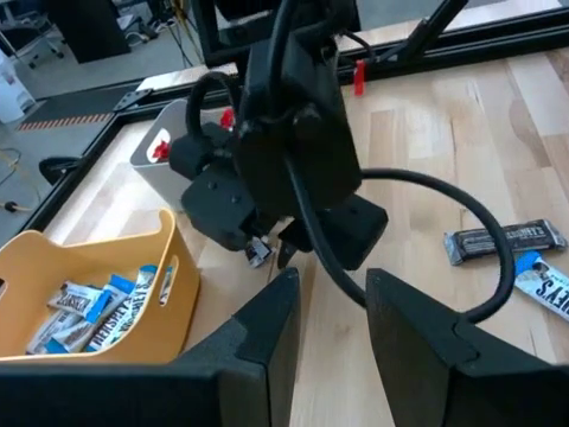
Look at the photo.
If I want the fingers aimed exactly at the orange basket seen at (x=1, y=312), how do I shift them without going forward (inches)? Return JSON. Use signs: + is right and down.

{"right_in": -11.8, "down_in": 6.2}

What is the projected distance from the fingertips to the orange basket along the approach direction (inches)? Return JSON.

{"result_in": 8.5}

